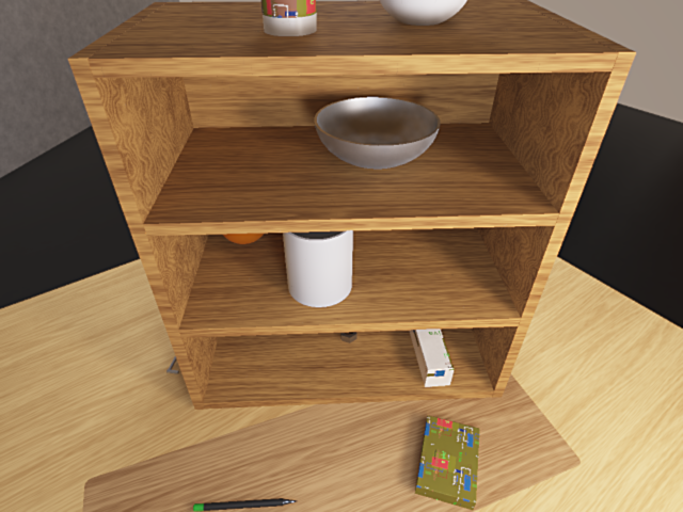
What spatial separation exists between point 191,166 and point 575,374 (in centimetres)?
64.7

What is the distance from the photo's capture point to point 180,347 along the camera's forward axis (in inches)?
22.31

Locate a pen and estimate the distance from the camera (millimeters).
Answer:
[241, 505], 544 millimeters

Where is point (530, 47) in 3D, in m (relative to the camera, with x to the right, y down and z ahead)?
(0.161, -0.177, 0.379)

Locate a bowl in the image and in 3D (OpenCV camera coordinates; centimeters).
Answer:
[377,129], at (4.8, -17.0, 60.0)

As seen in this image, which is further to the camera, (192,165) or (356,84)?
(356,84)

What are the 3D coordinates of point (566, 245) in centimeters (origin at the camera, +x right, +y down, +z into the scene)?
(126.7, -5.7, 251.4)

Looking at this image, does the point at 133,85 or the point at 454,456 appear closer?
the point at 133,85

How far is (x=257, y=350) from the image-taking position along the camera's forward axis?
0.721 m

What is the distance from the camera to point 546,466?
1.934ft

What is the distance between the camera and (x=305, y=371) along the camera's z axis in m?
0.689

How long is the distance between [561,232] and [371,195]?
0.208 meters

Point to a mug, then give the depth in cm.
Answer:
(319, 266), 53.5 cm

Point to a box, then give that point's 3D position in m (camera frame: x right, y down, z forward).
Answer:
(448,463), at (0.137, 0.266, 0.570)

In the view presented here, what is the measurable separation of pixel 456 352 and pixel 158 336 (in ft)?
1.644

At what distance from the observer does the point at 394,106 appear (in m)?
0.593

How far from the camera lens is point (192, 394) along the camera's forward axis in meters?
0.630

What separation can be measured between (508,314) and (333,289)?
0.226 m

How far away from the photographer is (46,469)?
58.5cm

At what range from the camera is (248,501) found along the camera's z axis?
1.793ft
